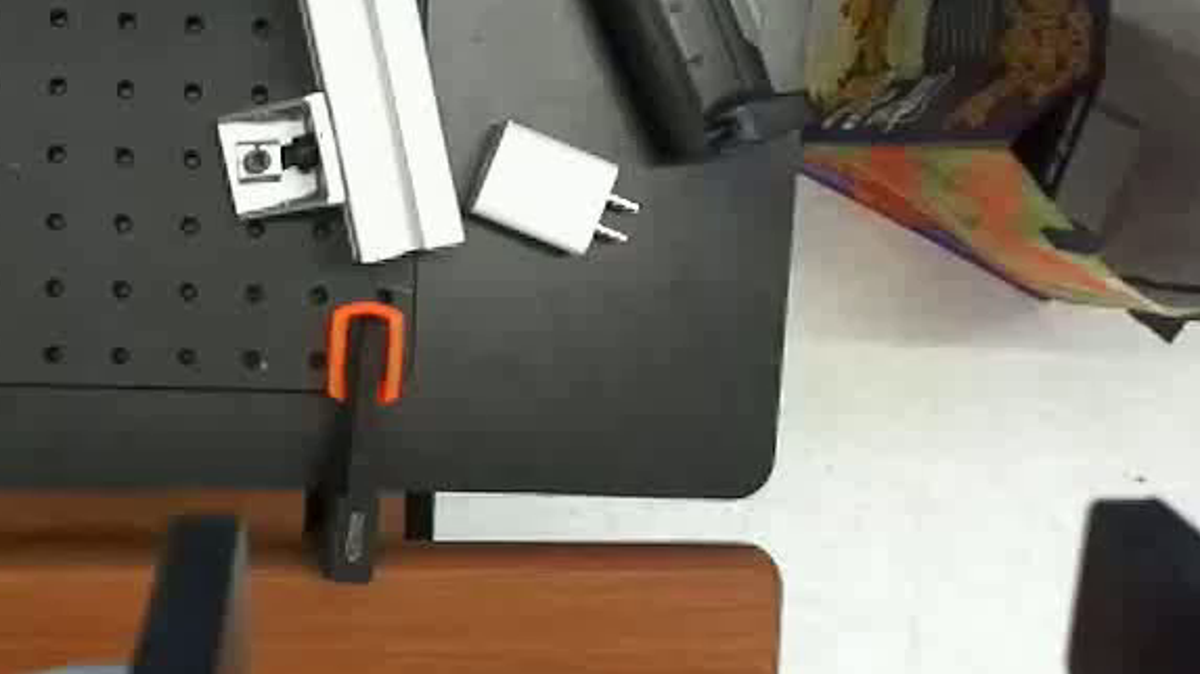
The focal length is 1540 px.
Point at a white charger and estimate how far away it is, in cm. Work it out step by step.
Pixel: (545, 185)
Edge pixels: (483, 163), (606, 216)
Apparent span = sqrt((606 - 483)^2 + (216 - 163)^2) = 134 px
Real span ≈ 5.2 cm
Distance = focal length * real span / apparent span = 1540 * 5.2 / 134 = 59.8 cm
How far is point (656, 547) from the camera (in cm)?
62.6
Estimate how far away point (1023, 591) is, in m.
1.506
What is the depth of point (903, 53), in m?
1.270
